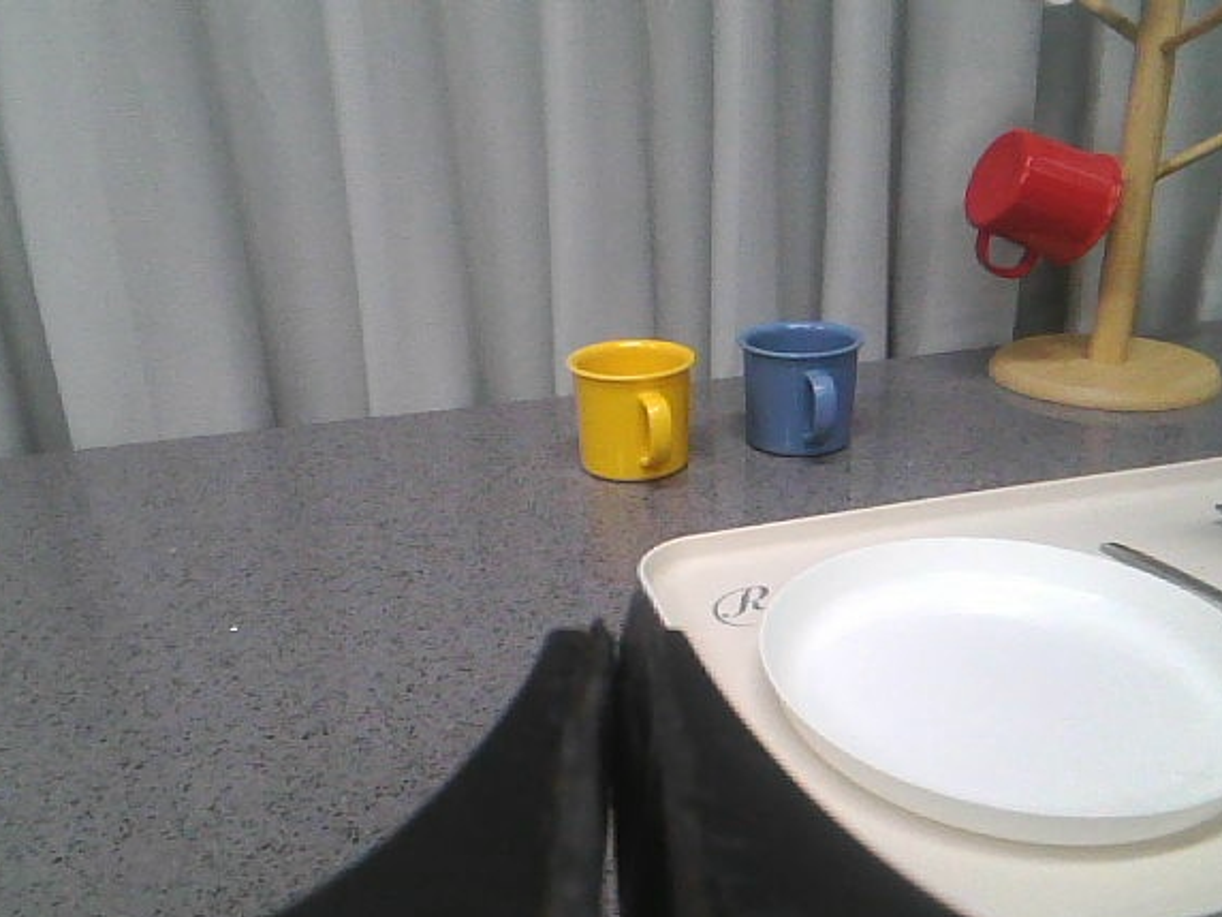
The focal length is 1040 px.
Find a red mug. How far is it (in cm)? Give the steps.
Pixel: (1041, 197)
Edges: (966, 189), (1107, 231)
Size in the image = sqrt((1107 - 966)^2 + (231 - 189)^2) = 147 px
True size ≈ 9.8 cm
Distance from the camera = focal length * true size / size in the image = 1040 * 9.8 / 147 = 69.3 cm
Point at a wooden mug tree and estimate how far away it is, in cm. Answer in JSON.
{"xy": [1107, 368], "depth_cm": 75.8}
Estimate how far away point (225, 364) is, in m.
0.73
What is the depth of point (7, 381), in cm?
71.5
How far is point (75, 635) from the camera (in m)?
0.49
